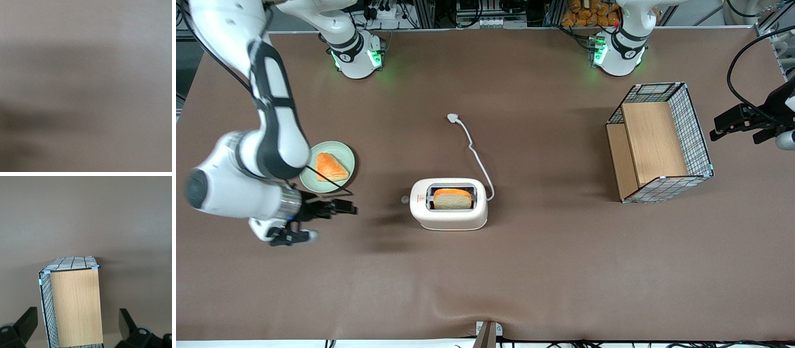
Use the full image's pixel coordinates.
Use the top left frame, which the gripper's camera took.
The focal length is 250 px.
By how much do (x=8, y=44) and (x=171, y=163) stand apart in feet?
0.88

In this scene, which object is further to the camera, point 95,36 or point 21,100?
point 21,100

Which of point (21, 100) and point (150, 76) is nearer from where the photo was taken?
point (150, 76)

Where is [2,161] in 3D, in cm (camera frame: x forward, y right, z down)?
(37.1, -12.9, 11.9)

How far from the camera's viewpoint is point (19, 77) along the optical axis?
1.143 feet

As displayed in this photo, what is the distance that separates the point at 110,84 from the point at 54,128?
99 mm

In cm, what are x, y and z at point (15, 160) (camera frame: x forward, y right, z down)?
(36.8, -10.8, 11.5)

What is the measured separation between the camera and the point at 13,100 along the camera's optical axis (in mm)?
354

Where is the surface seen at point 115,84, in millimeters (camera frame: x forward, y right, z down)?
(332, 37, -2)

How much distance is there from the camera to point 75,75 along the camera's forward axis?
338 millimetres

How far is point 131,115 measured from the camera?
0.34 meters

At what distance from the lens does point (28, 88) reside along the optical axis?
0.35 m

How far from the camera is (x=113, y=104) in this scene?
0.34 meters

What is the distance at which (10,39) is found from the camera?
0.34 meters

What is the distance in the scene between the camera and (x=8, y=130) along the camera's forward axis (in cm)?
36.2

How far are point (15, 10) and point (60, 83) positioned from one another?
0.385 feet

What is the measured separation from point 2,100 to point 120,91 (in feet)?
0.55

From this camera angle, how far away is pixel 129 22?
12.61 inches

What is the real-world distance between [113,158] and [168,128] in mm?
81

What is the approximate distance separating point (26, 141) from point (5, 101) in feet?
0.22
